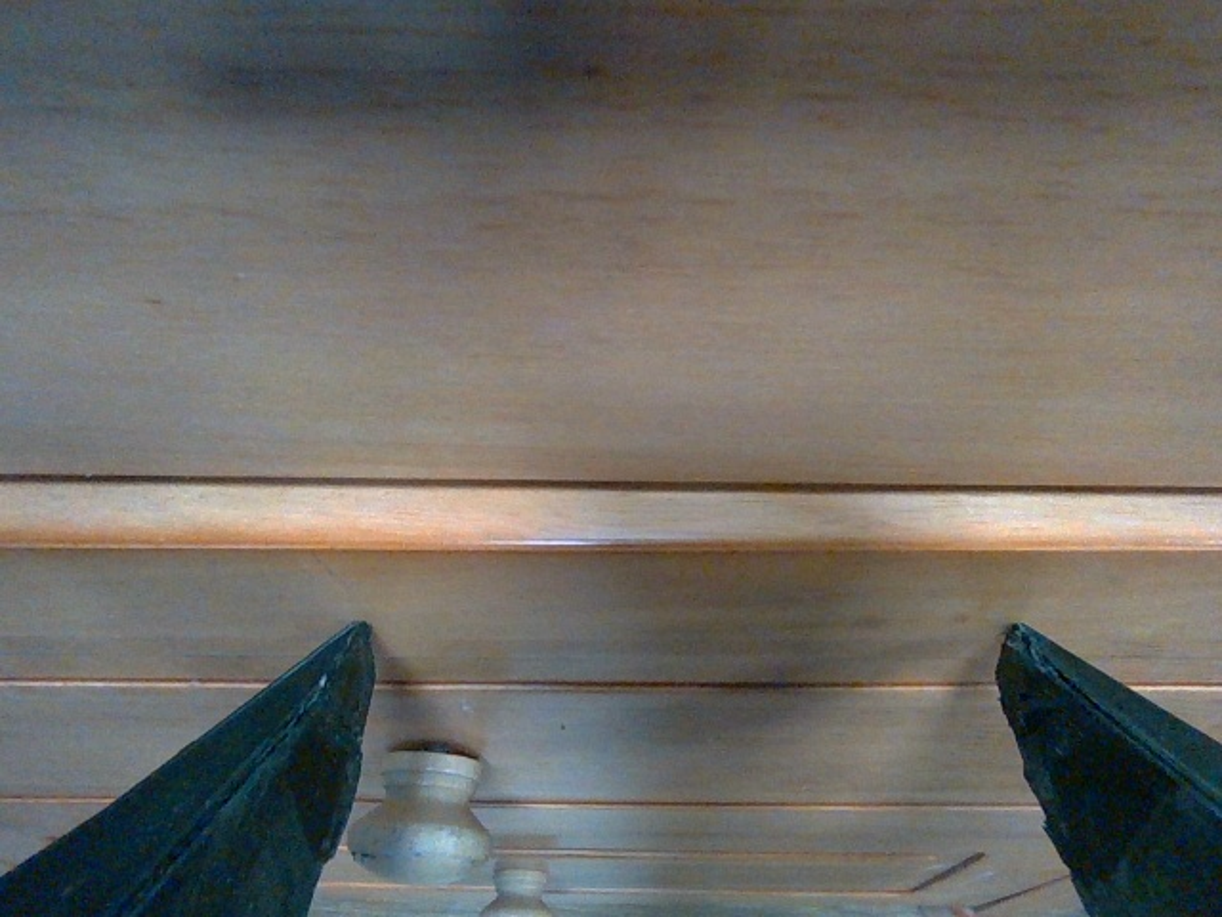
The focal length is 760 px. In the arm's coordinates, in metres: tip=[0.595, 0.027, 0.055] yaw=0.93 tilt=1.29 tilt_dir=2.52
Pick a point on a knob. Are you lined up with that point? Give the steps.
Knob: at (424, 820)
Where the gripper would land if it went straight down: (671, 638)
Gap right in the image ≈ -0.039 m
Gap up in the image ≈ -0.011 m
Image right, in the arm's axes = (cos(yaw), sin(yaw)) = (cos(0.93), sin(0.93)) = (0.598, 0.802)
Image up, in the arm's axes = (-sin(yaw), cos(yaw)) = (-0.802, 0.598)
Move = gap right * image right + gap up * image up = -0.039 * (0.598, 0.802) + (-0.011) * (-0.802, 0.598) = (-0.014, -0.038) m
New position = tip + move = (0.595, 0.027) + (-0.014, -0.038) = (0.581, -0.011) m
Length of the move = sqrt((-0.014)^2 + (-0.038)^2) = 0.040 m
Lined up (within 0.02 m)? 0.040 >= 0.02, so no
